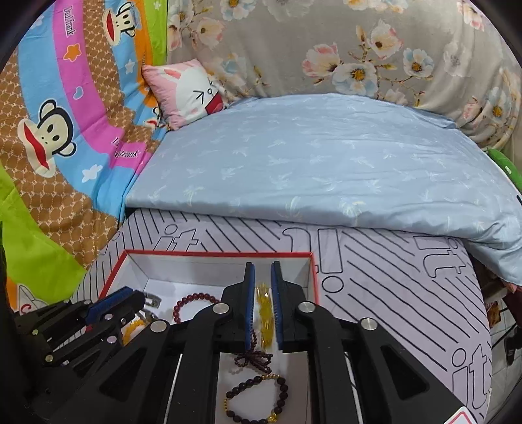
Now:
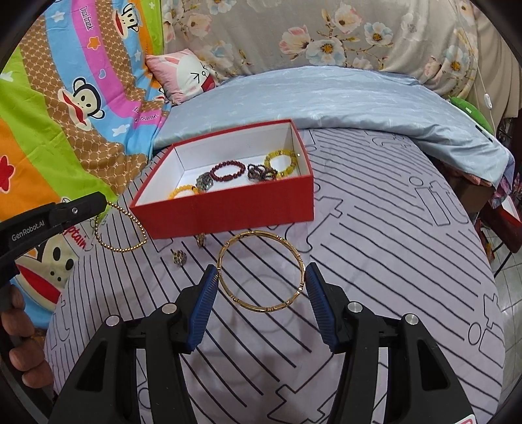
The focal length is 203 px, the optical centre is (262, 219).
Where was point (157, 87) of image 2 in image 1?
[151, 106]
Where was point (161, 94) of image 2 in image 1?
[155, 116]
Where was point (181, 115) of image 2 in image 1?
[168, 155]
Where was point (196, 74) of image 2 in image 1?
[201, 92]
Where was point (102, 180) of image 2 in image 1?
[65, 249]
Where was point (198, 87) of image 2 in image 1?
[201, 109]
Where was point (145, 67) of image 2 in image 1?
[140, 80]
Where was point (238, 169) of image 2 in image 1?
hidden
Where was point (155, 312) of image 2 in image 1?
on the gripper
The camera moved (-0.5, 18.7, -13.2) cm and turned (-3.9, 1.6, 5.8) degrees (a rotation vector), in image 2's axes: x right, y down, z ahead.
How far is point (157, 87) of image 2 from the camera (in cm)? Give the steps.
Same point in image 1: (151, 106)
Lens distortion: too large to triangulate
Depth by eye: about 73.4 cm
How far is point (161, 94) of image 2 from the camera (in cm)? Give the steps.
Same point in image 1: (155, 116)
Lens distortion: too large to triangulate
Depth by eye: about 71.2 cm
